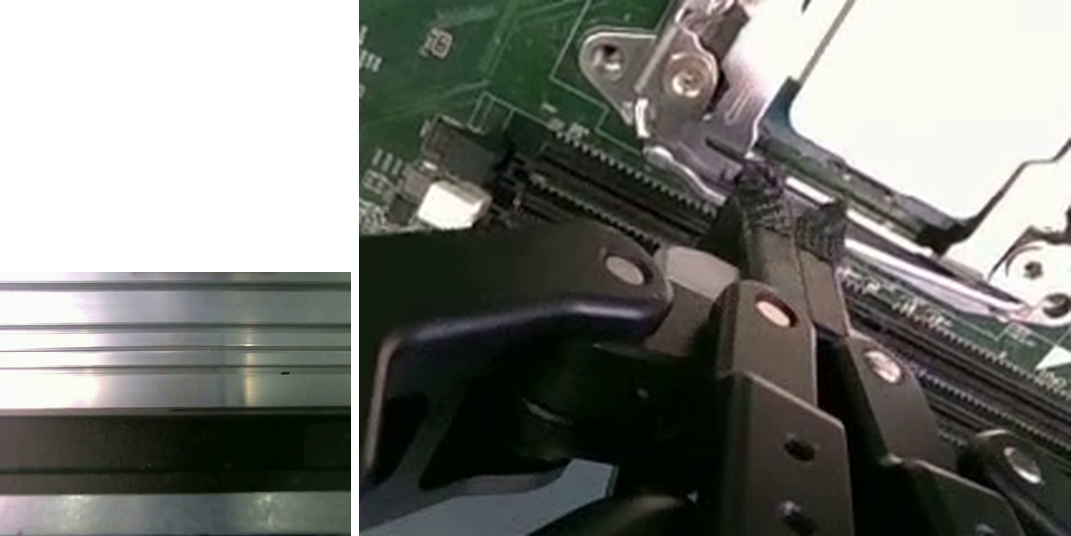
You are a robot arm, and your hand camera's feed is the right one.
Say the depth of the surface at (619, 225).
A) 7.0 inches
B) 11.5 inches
A
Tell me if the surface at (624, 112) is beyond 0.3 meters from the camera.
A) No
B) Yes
A
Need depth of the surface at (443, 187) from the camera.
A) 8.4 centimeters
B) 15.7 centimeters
B
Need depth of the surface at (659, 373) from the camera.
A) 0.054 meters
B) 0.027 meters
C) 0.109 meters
C
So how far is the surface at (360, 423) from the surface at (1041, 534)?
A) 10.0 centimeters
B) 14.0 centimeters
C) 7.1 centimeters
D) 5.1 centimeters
C
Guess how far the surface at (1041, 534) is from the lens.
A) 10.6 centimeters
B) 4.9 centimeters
A
